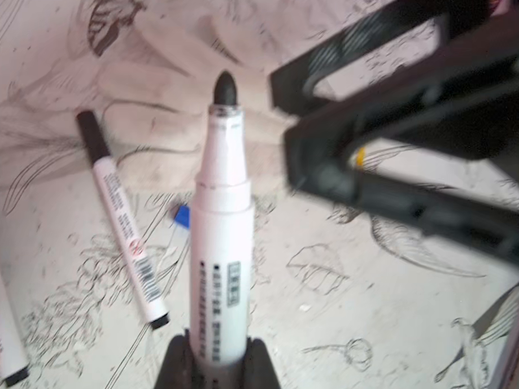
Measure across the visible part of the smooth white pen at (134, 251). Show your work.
Physical size ≈ 13.8 cm
Opposite edges: (86, 111), (160, 327)
Apparent size = √((160 - 86)² + (327 - 111)²) = 228 px
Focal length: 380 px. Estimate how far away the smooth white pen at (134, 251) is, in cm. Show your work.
Distance = focal length × physical size / apparent size = 380 × 13.8 / 228 = 23.0 cm
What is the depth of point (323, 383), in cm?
25.5
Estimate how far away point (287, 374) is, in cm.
24.9
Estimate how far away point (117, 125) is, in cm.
26.5
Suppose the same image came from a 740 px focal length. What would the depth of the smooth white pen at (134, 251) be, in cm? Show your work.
Distance = focal length × physical size / apparent size = 740 × 13.8 / 228 = 44.8 cm
